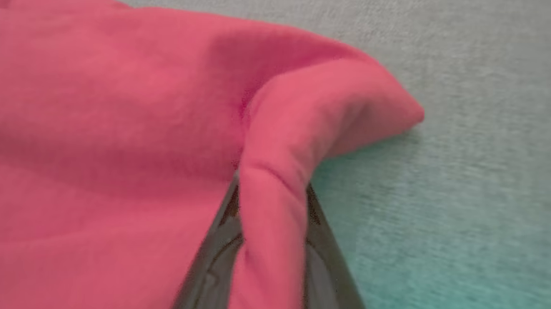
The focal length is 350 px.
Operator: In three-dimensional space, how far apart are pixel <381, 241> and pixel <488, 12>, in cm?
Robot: They're about 10.3 cm apart.
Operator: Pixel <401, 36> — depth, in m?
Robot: The camera is 0.132 m from pixel <401, 36>.
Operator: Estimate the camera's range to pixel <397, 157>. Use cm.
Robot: It's roughly 10.4 cm from the lens.
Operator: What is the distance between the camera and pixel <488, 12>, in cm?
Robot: That's 13.4 cm.
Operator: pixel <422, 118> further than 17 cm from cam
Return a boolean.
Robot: False
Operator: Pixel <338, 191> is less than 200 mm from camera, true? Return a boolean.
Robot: True
